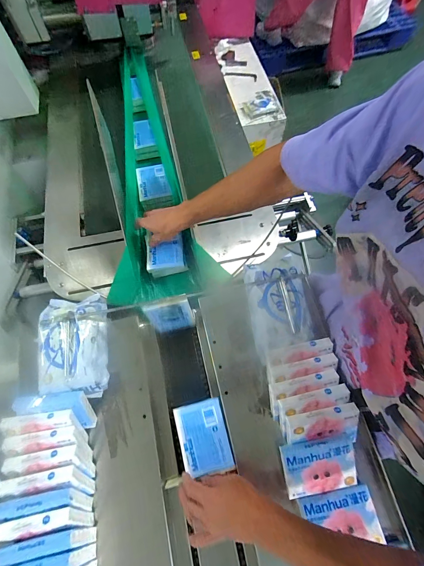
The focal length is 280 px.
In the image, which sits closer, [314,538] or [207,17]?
[314,538]

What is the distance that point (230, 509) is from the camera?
406 millimetres

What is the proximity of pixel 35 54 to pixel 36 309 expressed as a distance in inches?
38.99

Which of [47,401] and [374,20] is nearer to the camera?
[47,401]

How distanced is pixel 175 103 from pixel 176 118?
110 mm

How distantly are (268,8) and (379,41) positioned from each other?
0.839 m

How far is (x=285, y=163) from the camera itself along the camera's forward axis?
0.416m

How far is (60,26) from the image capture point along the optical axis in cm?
92.6

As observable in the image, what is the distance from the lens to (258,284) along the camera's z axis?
1.786ft

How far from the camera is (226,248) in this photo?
76.5cm

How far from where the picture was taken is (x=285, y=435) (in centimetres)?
48.6

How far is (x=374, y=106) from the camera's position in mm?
284

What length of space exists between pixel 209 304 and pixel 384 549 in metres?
0.437

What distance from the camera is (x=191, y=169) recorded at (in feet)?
2.854

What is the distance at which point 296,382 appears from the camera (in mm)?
479

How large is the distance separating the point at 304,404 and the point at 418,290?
0.275 metres

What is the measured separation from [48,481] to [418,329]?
1.814 ft

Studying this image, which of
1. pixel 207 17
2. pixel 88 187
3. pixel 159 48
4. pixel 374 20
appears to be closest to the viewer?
pixel 88 187

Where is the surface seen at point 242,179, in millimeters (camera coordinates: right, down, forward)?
(53, -179, 495)

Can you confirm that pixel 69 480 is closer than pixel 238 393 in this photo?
Yes

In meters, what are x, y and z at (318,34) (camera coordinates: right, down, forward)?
(0.747, -1.738, 1.988)

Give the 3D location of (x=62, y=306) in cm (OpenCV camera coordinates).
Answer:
(-30.3, 4.7, 57.4)

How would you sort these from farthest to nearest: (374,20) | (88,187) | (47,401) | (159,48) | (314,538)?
(374,20) > (159,48) > (88,187) > (47,401) > (314,538)
